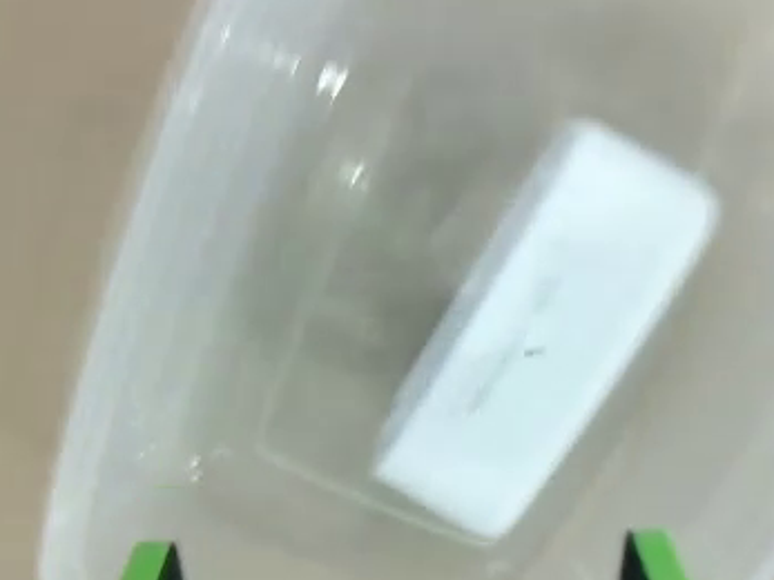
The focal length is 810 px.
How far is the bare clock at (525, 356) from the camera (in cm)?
25.4
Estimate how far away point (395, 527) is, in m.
0.341
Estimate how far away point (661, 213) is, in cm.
22.6
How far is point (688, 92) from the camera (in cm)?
28.2
